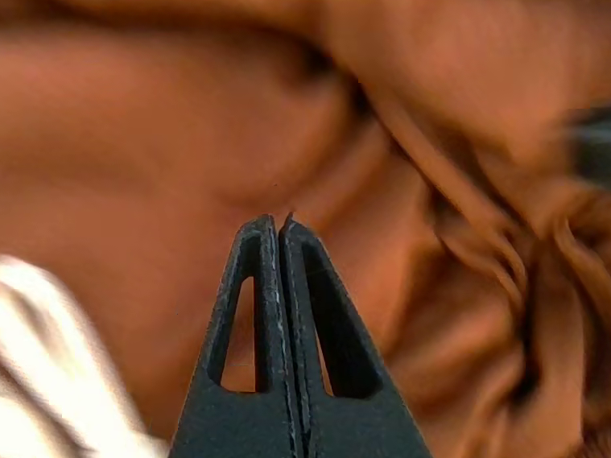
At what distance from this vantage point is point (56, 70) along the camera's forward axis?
128 millimetres

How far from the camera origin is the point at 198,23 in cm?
13.8

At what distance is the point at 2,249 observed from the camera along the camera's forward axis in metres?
0.129

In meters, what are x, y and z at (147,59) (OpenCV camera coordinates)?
(-0.043, -0.046, 0.137)

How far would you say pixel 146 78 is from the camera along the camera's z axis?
0.139 m

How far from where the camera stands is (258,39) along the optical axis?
0.147 meters

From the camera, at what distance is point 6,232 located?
0.128 metres

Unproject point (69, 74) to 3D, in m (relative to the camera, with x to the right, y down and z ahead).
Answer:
(-0.062, -0.041, 0.130)

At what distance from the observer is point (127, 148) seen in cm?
14.4

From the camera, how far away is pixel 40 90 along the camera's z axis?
0.128 metres

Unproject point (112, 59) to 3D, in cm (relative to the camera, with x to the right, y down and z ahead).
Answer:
(-5.1, -4.5, 13.4)

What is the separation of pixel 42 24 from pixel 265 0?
58 mm

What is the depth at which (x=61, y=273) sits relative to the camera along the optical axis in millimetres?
133
